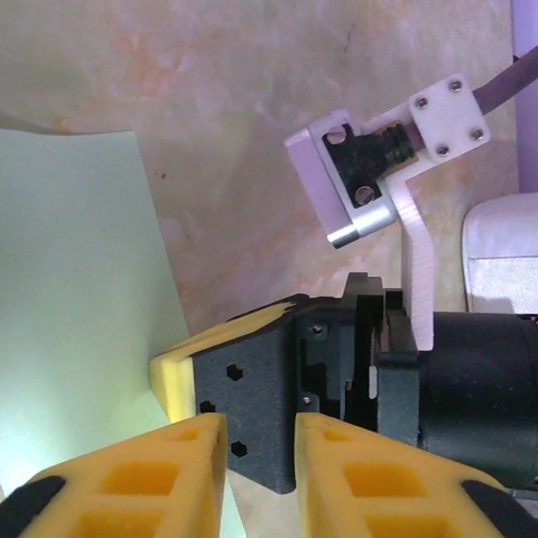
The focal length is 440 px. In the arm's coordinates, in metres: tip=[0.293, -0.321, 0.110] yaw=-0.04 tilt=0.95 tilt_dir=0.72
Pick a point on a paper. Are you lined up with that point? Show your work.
Paper: pixel (29, 230)
Going straight down, the gripper lands at: (78, 362)
Offset right in the picture ≈ -0.021 m
Offset up in the picture ≈ 0.046 m
Picture right, in the arm's axes = (cos(yaw), sin(yaw)) = (cos(-0.04), sin(-0.04)) = (0.999, -0.040)
Picture up, in the arm's axes = (-sin(yaw), cos(yaw)) = (0.040, 0.999)
Move = offset right × picture right + offset up × picture up = -0.021 × (0.999, -0.040) + 0.046 × (0.040, 0.999) = (-0.019, 0.047) m
Goal = tip + move = (0.293, -0.321) + (-0.019, 0.047) = (0.274, -0.274) m
Distance to move = √((-0.019)² + 0.047²) = 0.051 m
Lined up (within 0.02 m)? 0.051 ≥ 0.02, so no
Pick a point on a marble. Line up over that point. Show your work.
Marble: pixel (212, 79)
Going straight down, the gripper lands at: (78, 362)
Offset right in the picture ≈ 0.055 m
Offset up in the picture ≈ 0.129 m
Picture right, in the arm's axes = (cos(yaw), sin(yaw)) = (cos(-0.04), sin(-0.04)) = (0.999, -0.040)
Picture up, in the arm's axes = (-sin(yaw), cos(yaw)) = (0.040, 0.999)
Move = offset right × picture right + offset up × picture up = 0.055 × (0.999, -0.040) + 0.129 × (0.040, 0.999) = (0.060, 0.127) m
Goal = tip + move = (0.293, -0.321) + (0.060, 0.127) = (0.353, -0.194) m
Distance to move = √(0.060² + 0.127²) = 0.140 m
Lined up already (within 0.02 m)? 0.140 ≥ 0.02, so no
